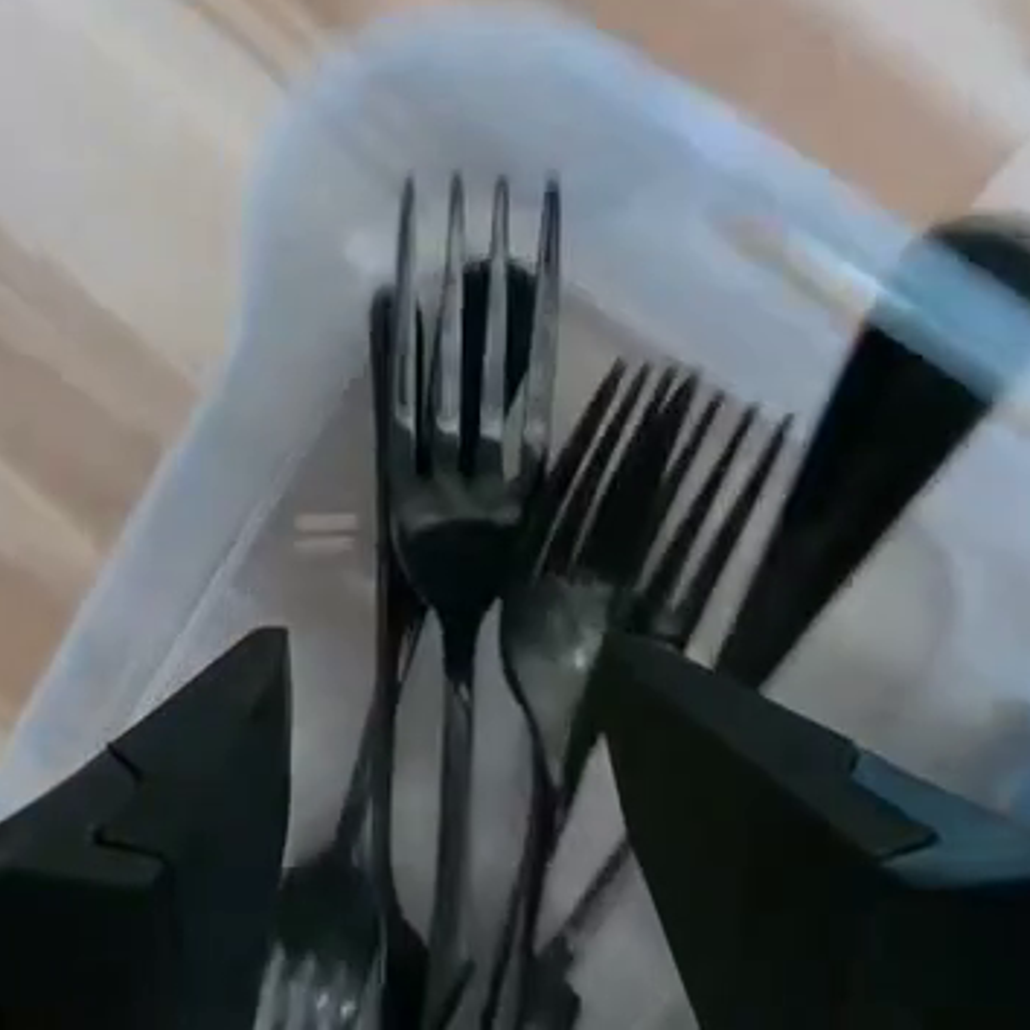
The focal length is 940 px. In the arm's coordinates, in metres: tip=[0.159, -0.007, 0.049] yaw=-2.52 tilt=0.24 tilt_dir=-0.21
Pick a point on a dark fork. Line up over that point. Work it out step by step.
Dark fork: at (469, 443)
Spot straight below the gripper: (494, 560)
Error right in the picture ≈ -0.005 m
Error up in the picture ≈ 0.019 m
Picture right, in the arm's axes = (cos(yaw), sin(yaw)) = (cos(-2.52), sin(-2.52)) = (-0.813, -0.582)
Picture up, in the arm's axes = (-sin(yaw), cos(yaw)) = (0.582, -0.813)
Move = error right · picture right + error up · picture up = -0.005 · (-0.813, -0.582) + 0.019 · (0.582, -0.813) = (0.015, -0.013) m
New position = tip + move = (0.159, -0.007) + (0.015, -0.013) = (0.174, -0.020) m
Distance to move = √(0.015² + (-0.013)²) = 0.01985 m
Lined up to begin with (within 0.02 m)? 0.01985 < 0.02, so yes
